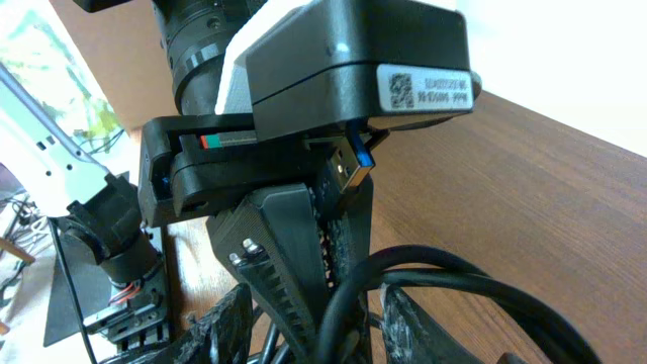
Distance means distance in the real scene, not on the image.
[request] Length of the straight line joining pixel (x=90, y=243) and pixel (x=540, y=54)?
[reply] 787mm
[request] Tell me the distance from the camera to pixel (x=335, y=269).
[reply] 123mm
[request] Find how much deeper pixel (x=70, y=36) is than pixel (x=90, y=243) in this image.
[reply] 352mm
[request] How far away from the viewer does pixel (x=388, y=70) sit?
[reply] 60mm
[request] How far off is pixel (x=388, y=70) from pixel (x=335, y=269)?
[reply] 83mm
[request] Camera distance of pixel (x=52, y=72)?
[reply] 2038mm
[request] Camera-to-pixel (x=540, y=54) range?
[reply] 621mm
